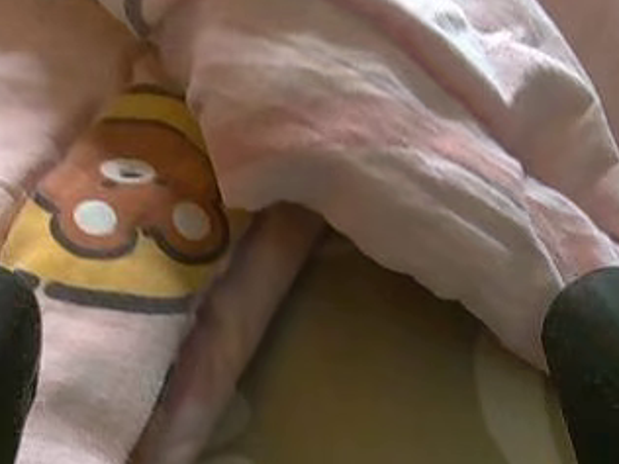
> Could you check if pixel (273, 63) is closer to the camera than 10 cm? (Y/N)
N
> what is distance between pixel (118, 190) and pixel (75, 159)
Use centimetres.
Roughly 1.7 cm
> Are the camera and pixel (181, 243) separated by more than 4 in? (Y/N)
Y
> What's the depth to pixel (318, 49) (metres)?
Roughly 0.161 m
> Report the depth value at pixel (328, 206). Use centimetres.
Roughly 16.5 cm
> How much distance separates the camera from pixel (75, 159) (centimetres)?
Roughly 18.9 cm
